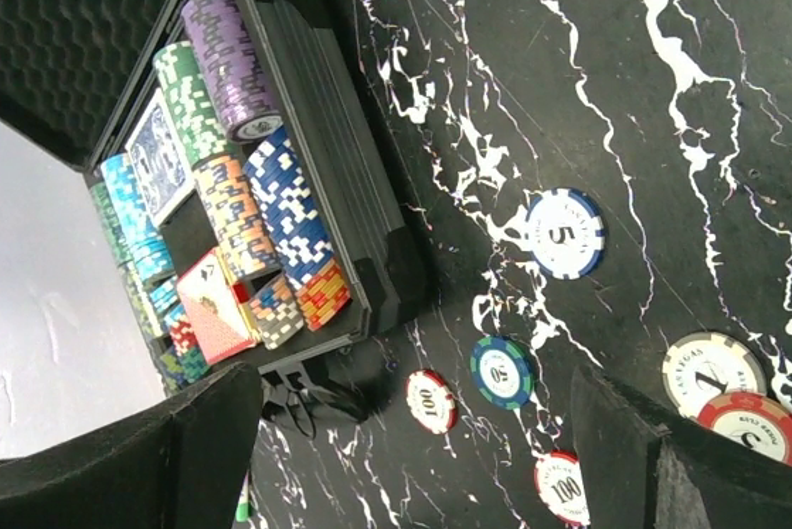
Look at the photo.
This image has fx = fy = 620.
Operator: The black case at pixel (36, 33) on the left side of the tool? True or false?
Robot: True.
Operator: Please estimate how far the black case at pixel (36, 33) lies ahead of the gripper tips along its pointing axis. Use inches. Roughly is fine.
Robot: 14 inches.
